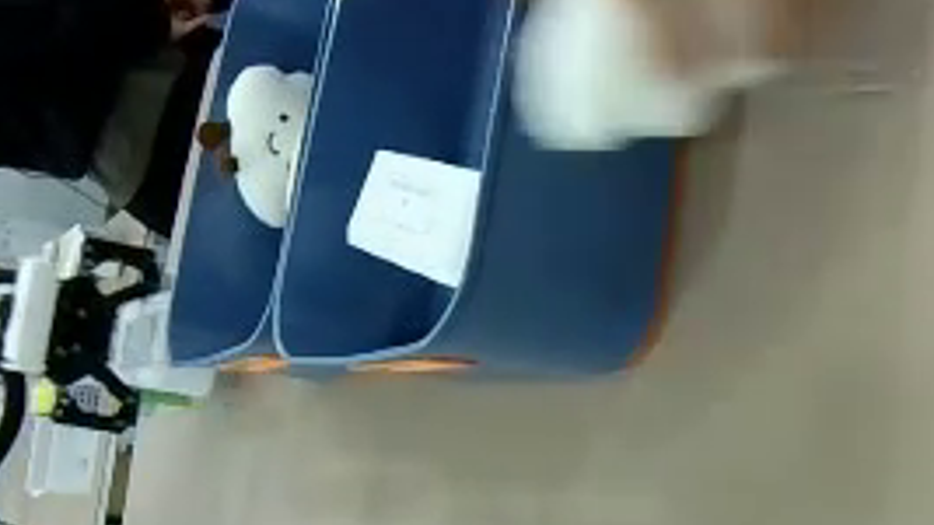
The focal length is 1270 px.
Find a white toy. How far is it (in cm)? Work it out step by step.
Location: (267, 103)
Edge pixels: (248, 203), (274, 69)
Apparent size = √((274 - 248)² + (203 - 69)²) = 136 px
Real size ≈ 8.5 cm
Depth = focal length · real size / apparent size = 1270 · 8.5 / 136 = 79.4 cm
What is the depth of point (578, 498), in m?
0.55
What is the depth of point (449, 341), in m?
0.49
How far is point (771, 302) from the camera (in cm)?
47.1
